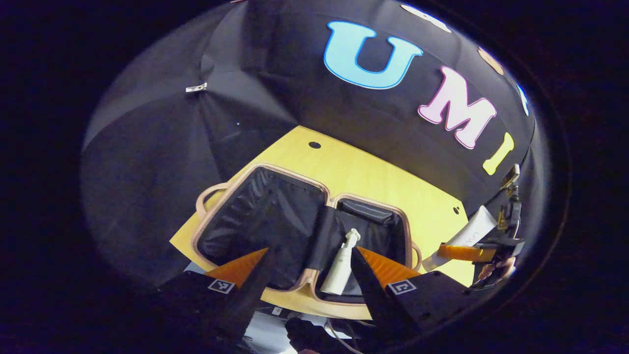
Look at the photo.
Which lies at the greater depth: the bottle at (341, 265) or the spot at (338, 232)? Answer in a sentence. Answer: The spot at (338, 232) is the more distant one.
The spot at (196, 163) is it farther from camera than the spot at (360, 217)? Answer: Yes
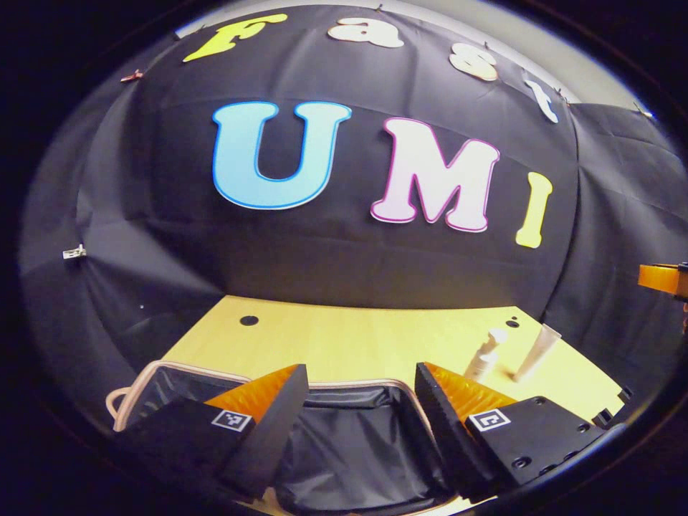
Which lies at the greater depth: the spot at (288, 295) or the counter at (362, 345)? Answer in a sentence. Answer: The spot at (288, 295) is the more distant one.
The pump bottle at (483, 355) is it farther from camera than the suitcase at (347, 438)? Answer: Yes
